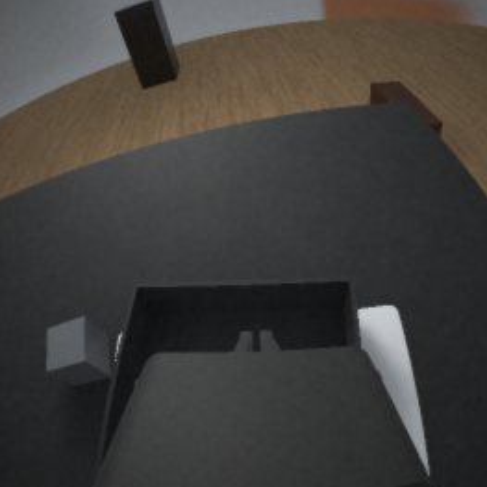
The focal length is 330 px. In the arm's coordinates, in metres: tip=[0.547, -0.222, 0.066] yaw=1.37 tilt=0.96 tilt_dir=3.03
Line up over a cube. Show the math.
Cube: at (78, 352)
Going straight down, the gripper lands at: (278, 391)
Offset right in the picture ≈ -0.196 m
Offset up in the picture ≈ 0.030 m
Picture right, in the arm's axes = (cos(yaw), sin(yaw)) = (cos(1.37), sin(1.37)) = (0.199, 0.980)
Picture up, in the arm's axes = (-sin(yaw), cos(yaw)) = (-0.980, 0.199)
Move = offset right * picture right + offset up * picture up = -0.196 * (0.199, 0.980) + 0.030 * (-0.980, 0.199) = (-0.068, -0.186) m
New position = tip + move = (0.547, -0.222) + (-0.068, -0.186) = (0.479, -0.408) m
Distance to move = sqrt((-0.068)^2 + (-0.186)^2) = 0.198 m
Lined up already (within 0.02 m)? 0.198 >= 0.02, so no
